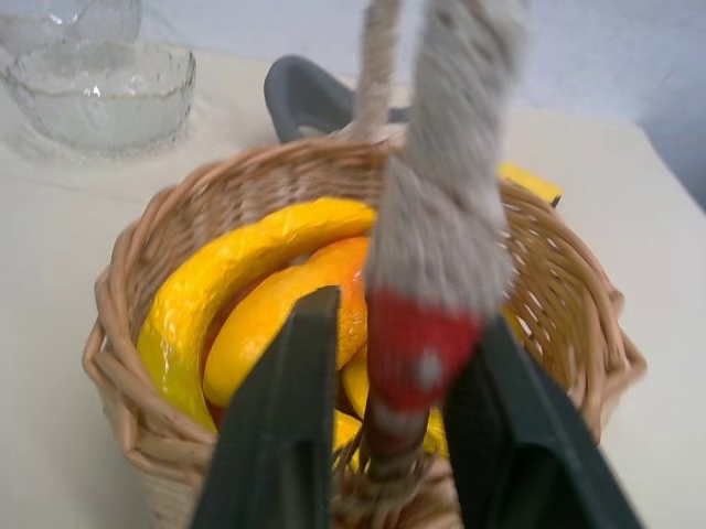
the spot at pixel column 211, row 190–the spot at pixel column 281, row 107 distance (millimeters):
190
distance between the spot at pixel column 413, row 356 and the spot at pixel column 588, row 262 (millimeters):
158
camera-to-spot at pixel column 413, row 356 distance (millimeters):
65
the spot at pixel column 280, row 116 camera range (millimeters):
380
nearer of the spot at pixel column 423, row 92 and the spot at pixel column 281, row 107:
spot at pixel column 423, row 92
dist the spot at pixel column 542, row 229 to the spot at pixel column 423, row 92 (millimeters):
175
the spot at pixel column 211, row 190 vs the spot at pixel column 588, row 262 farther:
spot at pixel column 211, row 190
